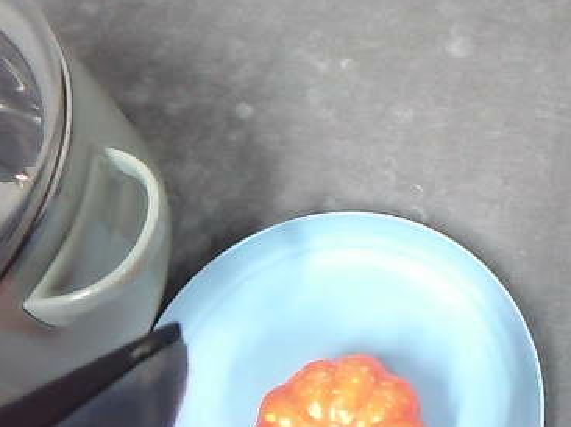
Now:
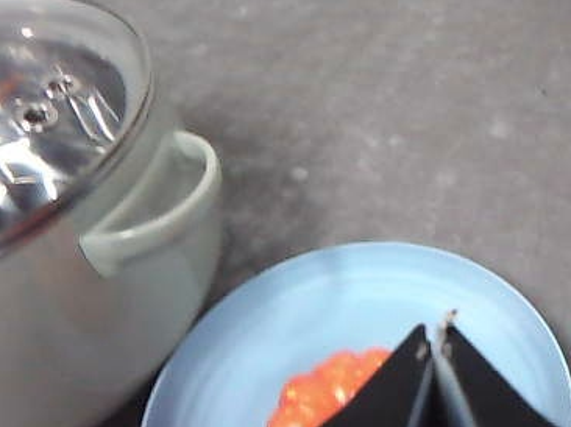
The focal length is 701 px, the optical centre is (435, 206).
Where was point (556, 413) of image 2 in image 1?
[524, 391]
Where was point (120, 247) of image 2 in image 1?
[73, 307]
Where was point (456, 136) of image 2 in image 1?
[412, 57]
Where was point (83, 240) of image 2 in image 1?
[28, 306]
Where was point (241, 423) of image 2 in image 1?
[219, 408]
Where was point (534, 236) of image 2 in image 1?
[498, 182]
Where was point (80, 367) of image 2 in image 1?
hidden
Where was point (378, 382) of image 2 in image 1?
on the gripper
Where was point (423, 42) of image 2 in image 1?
out of view
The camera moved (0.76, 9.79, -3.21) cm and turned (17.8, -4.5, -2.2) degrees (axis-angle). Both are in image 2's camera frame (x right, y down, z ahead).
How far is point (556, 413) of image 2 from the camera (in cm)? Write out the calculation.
Same point in image 1: (524, 391)
Lens distortion: small
Corrected for the turn = (524, 391) rotated by (-17.8, 4.5, 2.2) degrees = (586, 664)
Shift in y = 664 - 413 = 251 px
Pixels from centre = 664 - 206 = 458 px
Depth = (focal length · move down - pixels from centre · move ahead) / shift = (701 · 9.79 - 458 · (-3.21)) / 251 = (6862.79 - (-1470.18)) / 251 = 8332.97 / 251 = 33.2 cm
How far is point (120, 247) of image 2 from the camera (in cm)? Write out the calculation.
Same point in image 1: (73, 307)
Lens distortion: small
Corrected for the turn = (73, 307) rotated by (-17.8, 4.5, 2.2) degrees = (102, 524)
Shift in y = 524 - 247 = 277 px
Pixels from centre = 524 - 206 = 318 px
Depth = (focal length · move down - pixels from centre · move ahead) / shift = (701 · 9.79 - 318 · (-3.21)) / 277 = (6862.79 - (-1020.78)) / 277 = 7883.57 / 277 = 28.5 cm
